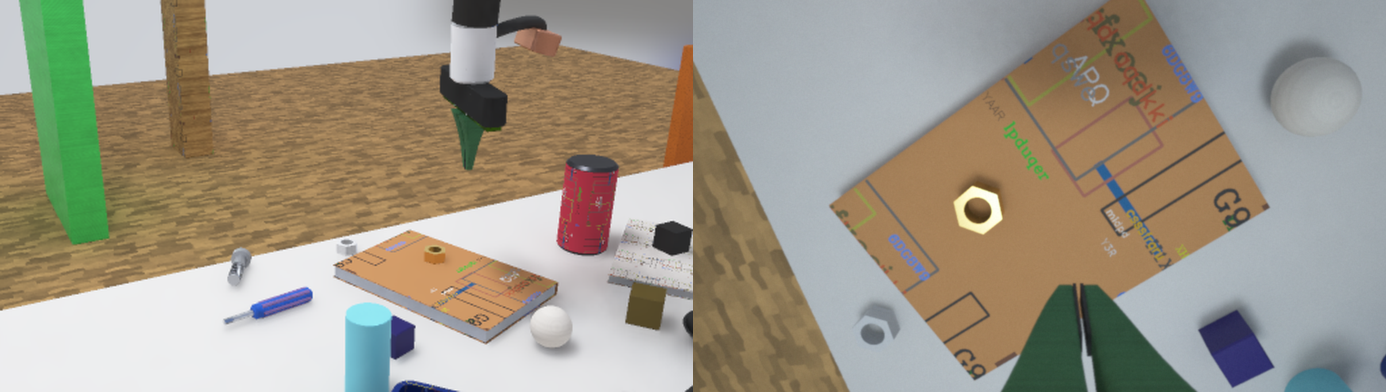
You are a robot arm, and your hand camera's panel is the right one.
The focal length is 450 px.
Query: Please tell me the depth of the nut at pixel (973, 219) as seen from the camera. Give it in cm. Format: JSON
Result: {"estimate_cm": 27.3}
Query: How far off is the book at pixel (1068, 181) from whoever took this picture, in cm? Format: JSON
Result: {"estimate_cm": 27.2}
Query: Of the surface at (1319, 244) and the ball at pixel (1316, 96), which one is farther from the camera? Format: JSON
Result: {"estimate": "surface at (1319, 244)"}
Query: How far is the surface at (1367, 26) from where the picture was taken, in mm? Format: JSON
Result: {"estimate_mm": 256}
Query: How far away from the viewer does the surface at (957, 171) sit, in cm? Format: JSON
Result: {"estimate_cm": 27.3}
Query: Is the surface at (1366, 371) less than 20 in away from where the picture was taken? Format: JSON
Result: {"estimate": true}
